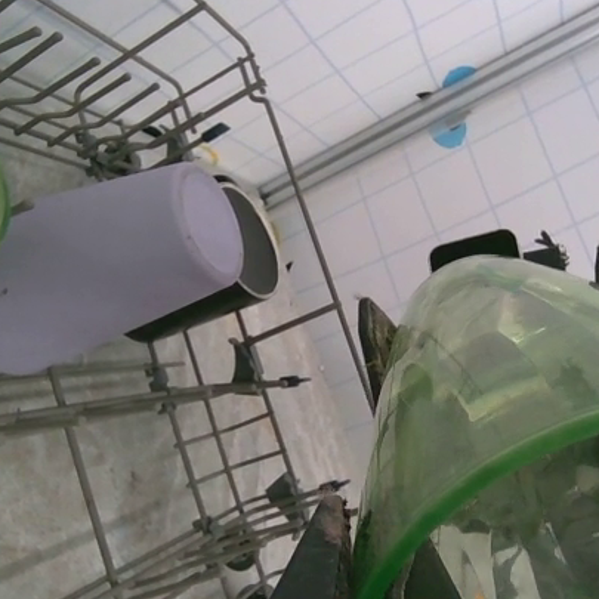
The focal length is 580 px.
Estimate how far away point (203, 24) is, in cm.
51.3
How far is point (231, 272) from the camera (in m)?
0.28
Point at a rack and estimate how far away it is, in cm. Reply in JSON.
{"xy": [179, 398], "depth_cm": 41.2}
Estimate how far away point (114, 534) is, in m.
0.37
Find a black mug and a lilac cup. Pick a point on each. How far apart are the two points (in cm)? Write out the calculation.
Black mug: pixel (253, 258), depth: about 37.7 cm
Lilac cup: pixel (90, 289), depth: about 25.8 cm
Difference across the image: about 5.9 cm
Depth difference = 37.7 - 25.8 = 11.9 cm
Total distance = sqrt(difference across the image^2 + depth difference^2) = sqrt(5.9^2 + 11.9^2) = 13.3 cm
